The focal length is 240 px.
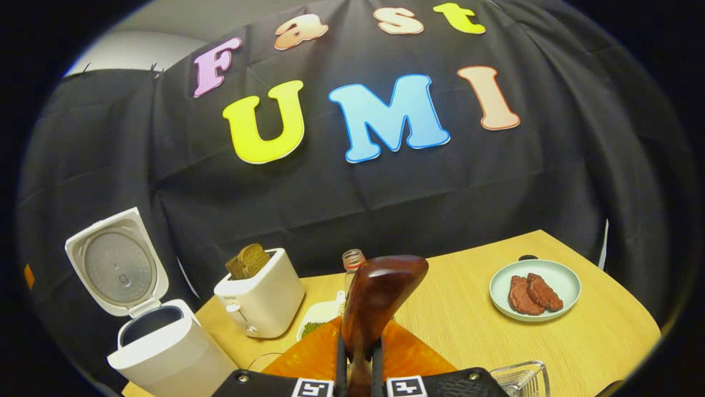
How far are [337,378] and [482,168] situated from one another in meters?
0.787

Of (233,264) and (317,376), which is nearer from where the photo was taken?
(317,376)

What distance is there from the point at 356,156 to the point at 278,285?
50.4cm

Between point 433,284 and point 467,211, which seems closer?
point 433,284

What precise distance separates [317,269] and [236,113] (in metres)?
0.748

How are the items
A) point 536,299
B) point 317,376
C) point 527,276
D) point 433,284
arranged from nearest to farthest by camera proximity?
point 317,376
point 536,299
point 527,276
point 433,284

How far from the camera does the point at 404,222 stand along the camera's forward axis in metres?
0.759

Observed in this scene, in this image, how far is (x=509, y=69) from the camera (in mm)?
605

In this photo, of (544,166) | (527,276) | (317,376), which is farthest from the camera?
(544,166)

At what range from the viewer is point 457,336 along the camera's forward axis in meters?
0.314

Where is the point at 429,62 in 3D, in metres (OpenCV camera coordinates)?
(0.270, -0.563, 0.668)

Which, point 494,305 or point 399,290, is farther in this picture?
point 494,305

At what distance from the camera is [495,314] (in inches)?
13.06

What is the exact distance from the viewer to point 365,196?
768mm

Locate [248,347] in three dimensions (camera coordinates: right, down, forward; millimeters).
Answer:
(-244, 378, 389)

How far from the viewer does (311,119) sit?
75.6 centimetres

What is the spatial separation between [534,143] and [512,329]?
2.351 feet

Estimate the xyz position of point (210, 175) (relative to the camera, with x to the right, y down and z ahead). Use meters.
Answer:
(-0.561, -0.117, 0.797)

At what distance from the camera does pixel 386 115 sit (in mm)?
722

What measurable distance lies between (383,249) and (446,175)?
35.7 centimetres

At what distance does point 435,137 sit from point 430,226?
0.339 m

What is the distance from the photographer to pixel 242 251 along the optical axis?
46.0cm

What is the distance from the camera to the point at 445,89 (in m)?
0.674
